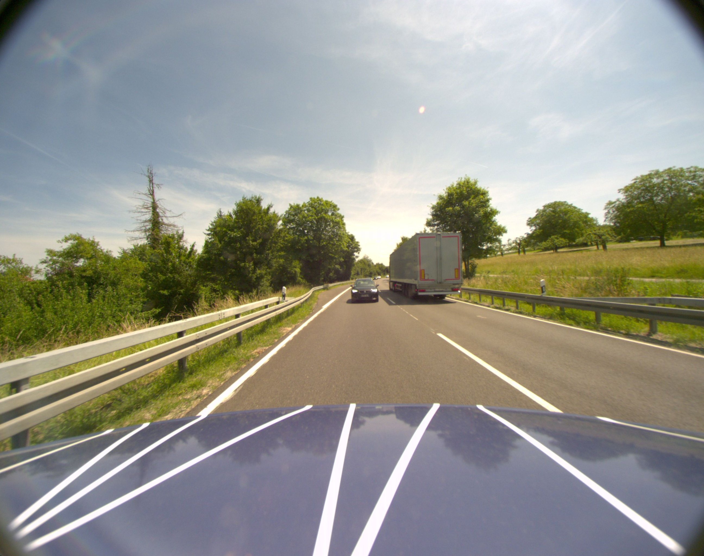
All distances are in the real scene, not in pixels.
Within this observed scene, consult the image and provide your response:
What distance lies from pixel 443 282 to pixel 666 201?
188 feet

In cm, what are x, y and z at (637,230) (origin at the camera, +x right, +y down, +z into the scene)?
(4518, -803, 3937)

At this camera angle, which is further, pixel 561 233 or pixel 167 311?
pixel 561 233

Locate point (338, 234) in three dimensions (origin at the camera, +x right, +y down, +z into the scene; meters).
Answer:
(-2.30, -7.12, 38.11)

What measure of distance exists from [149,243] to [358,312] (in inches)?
1025

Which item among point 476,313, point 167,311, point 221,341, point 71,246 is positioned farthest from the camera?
point 167,311

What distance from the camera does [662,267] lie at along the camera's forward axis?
16.5 meters

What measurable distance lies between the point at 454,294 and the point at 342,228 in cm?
2833

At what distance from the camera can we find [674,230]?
36.9m

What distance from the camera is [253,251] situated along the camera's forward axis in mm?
16851

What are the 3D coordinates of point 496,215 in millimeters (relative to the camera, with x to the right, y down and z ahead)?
(14232, -6484, 24674)

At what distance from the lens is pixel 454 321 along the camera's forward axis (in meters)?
8.81

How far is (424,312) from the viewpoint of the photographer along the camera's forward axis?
11238 millimetres

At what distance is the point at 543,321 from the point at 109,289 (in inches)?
722

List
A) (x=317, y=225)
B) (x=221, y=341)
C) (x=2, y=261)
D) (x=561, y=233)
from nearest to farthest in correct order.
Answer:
1. (x=221, y=341)
2. (x=2, y=261)
3. (x=317, y=225)
4. (x=561, y=233)

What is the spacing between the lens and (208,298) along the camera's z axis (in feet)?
76.4

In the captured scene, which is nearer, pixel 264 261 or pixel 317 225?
pixel 264 261

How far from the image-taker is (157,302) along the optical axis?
1859cm

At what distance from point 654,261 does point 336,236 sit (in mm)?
33310

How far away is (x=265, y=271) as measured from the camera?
19.9m

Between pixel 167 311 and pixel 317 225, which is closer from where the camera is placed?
pixel 167 311

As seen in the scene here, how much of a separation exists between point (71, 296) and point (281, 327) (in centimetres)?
1030

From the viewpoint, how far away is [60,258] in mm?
11559
